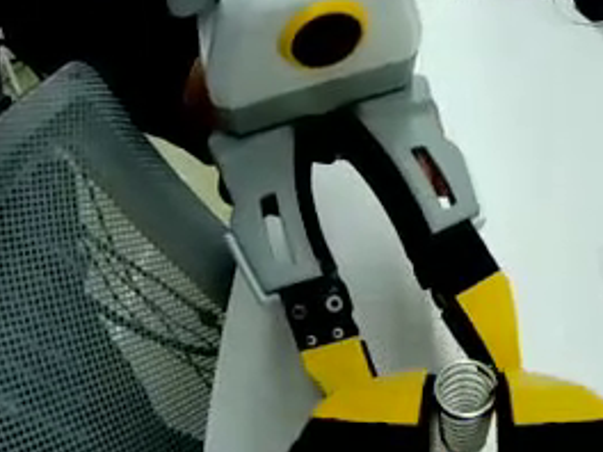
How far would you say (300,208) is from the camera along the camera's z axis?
16.9 centimetres

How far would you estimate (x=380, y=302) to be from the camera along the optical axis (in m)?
0.275

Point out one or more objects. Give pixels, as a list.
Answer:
- spring (462, 402)
- mesh chair (46, 334)

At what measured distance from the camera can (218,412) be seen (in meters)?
0.247

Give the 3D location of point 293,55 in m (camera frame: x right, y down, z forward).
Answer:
(-0.004, -0.053, 0.147)

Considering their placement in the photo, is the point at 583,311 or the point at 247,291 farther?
the point at 247,291

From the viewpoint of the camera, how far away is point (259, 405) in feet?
0.803

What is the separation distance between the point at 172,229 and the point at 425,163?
0.615 ft

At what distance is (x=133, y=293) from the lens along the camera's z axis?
0.892ft

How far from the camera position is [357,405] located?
0.091 m

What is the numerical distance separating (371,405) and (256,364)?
0.182m

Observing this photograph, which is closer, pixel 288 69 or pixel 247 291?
pixel 288 69

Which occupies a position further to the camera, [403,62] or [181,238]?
[181,238]

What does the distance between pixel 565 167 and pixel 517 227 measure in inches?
2.98

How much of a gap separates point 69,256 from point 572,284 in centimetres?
28.4

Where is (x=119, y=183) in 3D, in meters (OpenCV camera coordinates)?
(-0.112, -0.021, 0.277)

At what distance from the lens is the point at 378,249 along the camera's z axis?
0.995ft

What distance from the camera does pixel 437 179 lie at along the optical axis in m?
0.170
